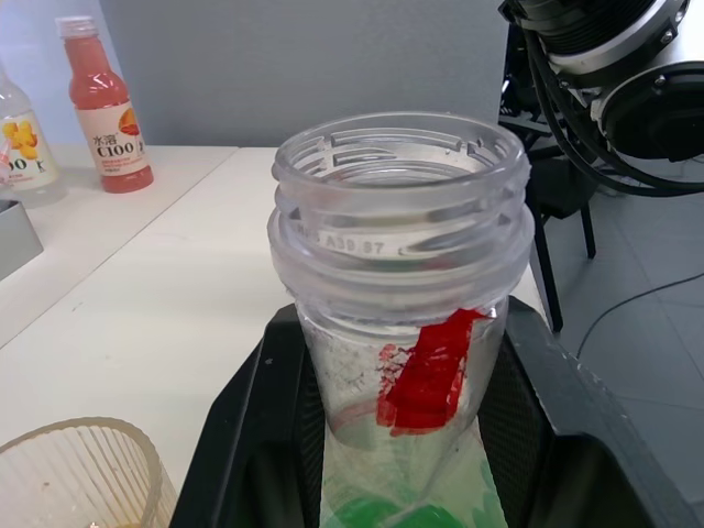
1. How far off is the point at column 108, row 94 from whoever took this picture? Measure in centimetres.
Around 51.4 cm.
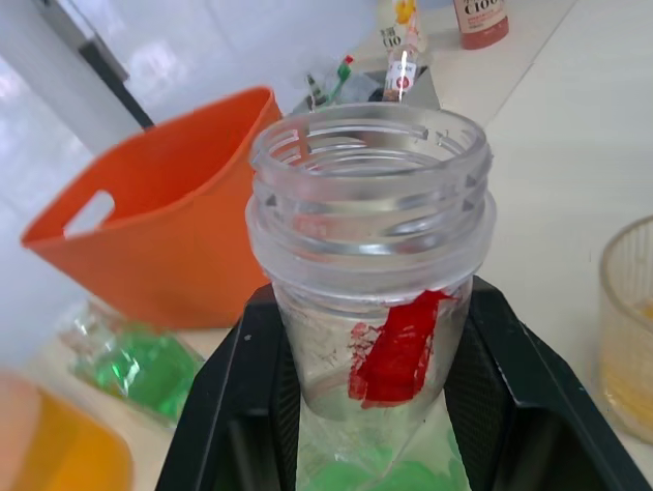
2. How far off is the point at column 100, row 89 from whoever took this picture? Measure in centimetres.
Around 62.8 cm.
